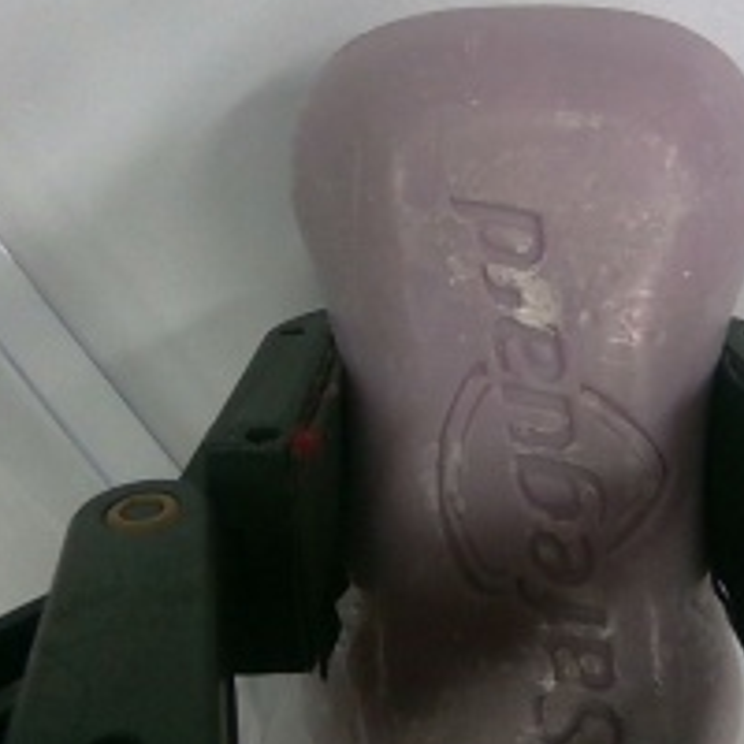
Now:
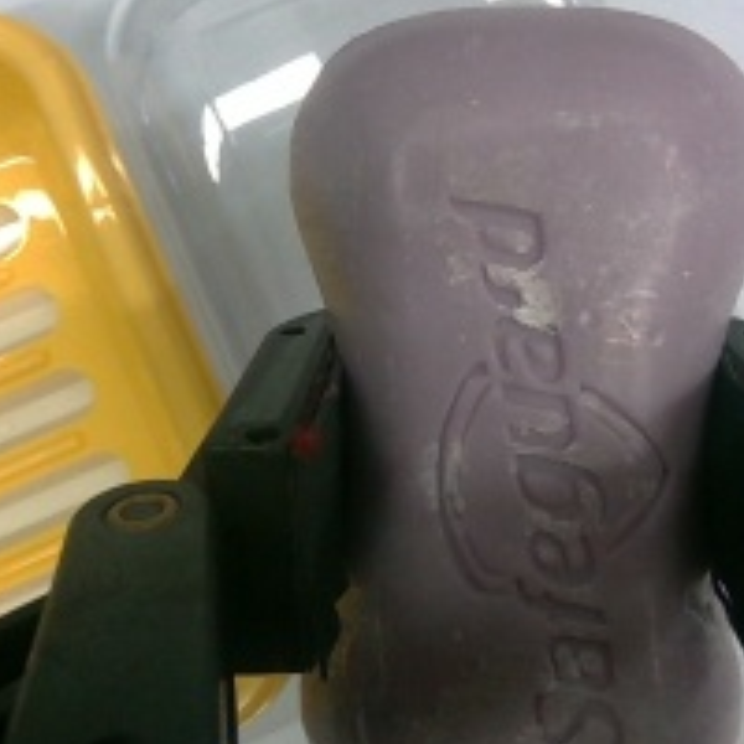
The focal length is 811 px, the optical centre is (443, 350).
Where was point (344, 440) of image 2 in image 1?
on the gripper
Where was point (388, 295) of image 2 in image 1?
moved
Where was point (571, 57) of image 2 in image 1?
moved
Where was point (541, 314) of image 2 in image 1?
moved
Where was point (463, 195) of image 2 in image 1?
moved
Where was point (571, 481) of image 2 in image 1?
moved
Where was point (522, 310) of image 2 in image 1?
moved
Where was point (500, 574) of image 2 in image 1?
moved
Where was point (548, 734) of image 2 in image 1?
moved
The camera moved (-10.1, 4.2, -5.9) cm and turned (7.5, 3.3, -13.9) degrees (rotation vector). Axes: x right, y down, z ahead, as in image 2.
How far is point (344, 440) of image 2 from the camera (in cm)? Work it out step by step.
In image 1: it moves with the camera, so can't triangulate
Depth by eye ≈ 8.3 cm
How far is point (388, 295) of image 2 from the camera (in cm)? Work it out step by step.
In image 1: it moved, so can't triangulate
Depth by eye ≈ 7.4 cm
